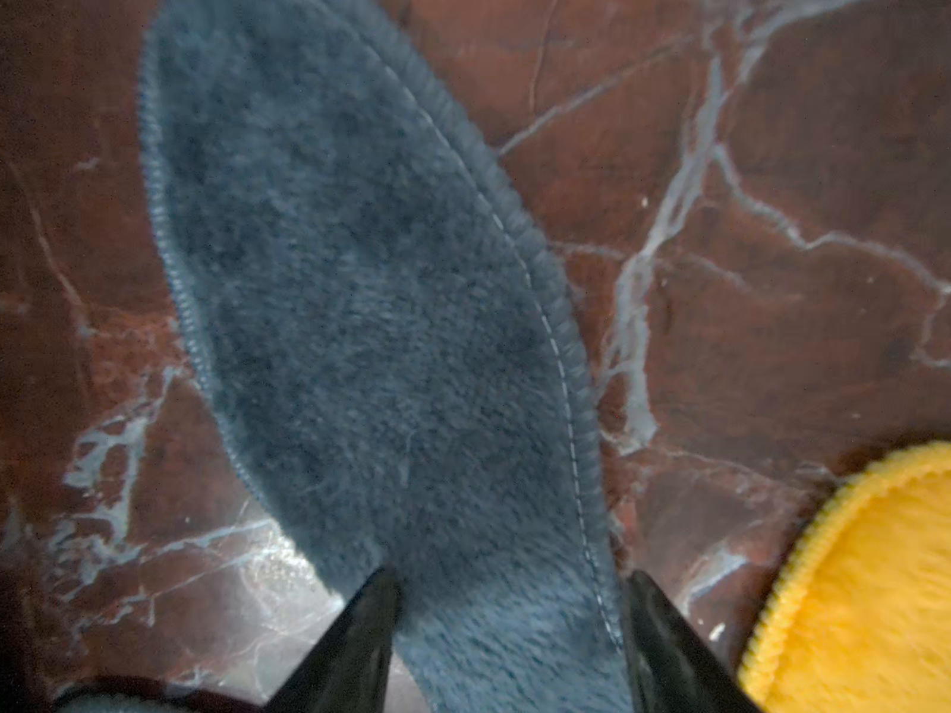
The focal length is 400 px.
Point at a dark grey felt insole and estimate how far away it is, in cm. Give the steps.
Position in the image: (369, 286)
Edges: (213, 408), (569, 307)
Size in pixels = sqrt((569 - 213)**2 + (408 - 307)**2) = 370 px
Real size ~ 8.4 cm
Depth = focal length * real size / size in pixels = 400 * 8.4 / 370 = 9.1 cm
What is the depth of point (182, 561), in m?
0.106
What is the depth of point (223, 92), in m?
0.077
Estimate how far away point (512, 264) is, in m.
0.083
